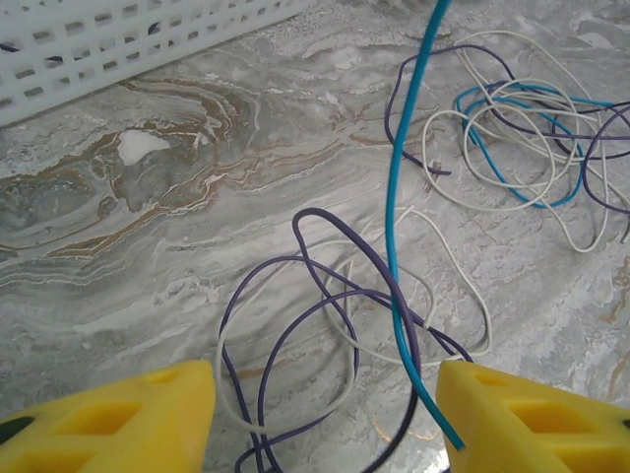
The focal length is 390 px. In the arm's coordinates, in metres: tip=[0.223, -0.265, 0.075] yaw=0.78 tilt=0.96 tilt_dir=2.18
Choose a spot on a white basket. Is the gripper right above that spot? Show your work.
White basket: pixel (105, 41)
Going straight down, the gripper lands at: (287, 404)
Offset right in the image ≈ -0.086 m
Offset up in the image ≈ 0.125 m
Image right, in the arm's axes = (cos(yaw), sin(yaw)) = (cos(0.78), sin(0.78)) = (0.711, 0.703)
Image up, in the arm's axes = (-sin(yaw), cos(yaw)) = (-0.703, 0.711)
Move = offset right · image right + offset up · image up = -0.086 · (0.711, 0.703) + 0.125 · (-0.703, 0.711) = (-0.149, 0.028) m
Target = tip + move = (0.223, -0.265) + (-0.149, 0.028) = (0.074, -0.237) m
Length of the move = √((-0.149)² + 0.028²) = 0.152 m
Lined up (within 0.02 m)? 0.152 ≥ 0.02, so no
